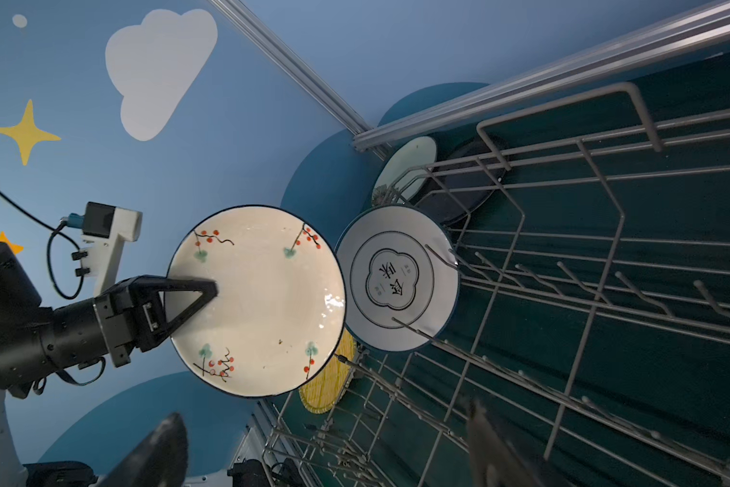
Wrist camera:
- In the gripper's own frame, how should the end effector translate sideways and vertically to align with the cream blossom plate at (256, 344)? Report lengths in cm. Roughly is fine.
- The gripper should go 7 cm to the left and 17 cm down.
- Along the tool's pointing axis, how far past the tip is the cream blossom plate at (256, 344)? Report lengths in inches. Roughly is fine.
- About 9 in along the axis.
